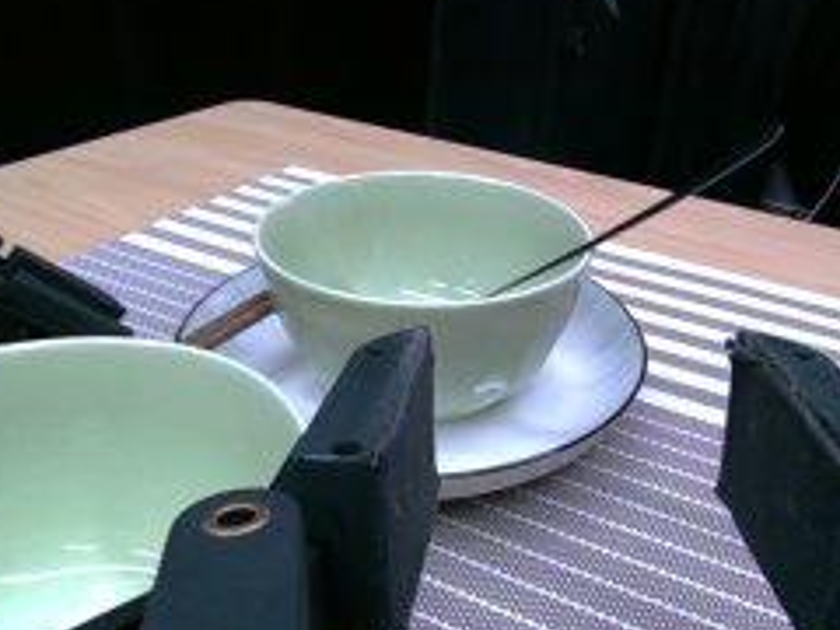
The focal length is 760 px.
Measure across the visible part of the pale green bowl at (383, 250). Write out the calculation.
Actual span: about 11.6 cm
Edges: (257, 228), (563, 330)
Span in pixels = sqrt((563 - 257)^2 + (330 - 228)^2) = 323 px
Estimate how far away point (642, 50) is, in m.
1.86
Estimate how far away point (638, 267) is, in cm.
43.5
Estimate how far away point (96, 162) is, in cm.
51.9
